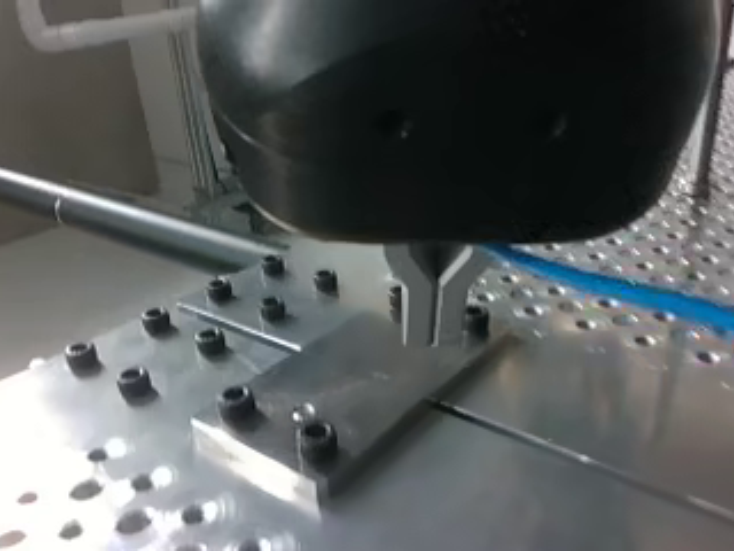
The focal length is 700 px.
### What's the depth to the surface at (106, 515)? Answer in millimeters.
The camera is 168 millimeters from the surface at (106, 515).

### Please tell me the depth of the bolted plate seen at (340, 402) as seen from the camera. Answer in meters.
It's about 0.198 meters away.

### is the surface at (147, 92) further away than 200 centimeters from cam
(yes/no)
Yes.

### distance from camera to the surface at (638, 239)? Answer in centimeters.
Somewhere near 31.5 centimeters.

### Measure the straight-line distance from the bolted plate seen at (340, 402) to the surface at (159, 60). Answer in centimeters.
My estimate is 249.9 centimeters.

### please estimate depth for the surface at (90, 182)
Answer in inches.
Its depth is about 99.1 inches.

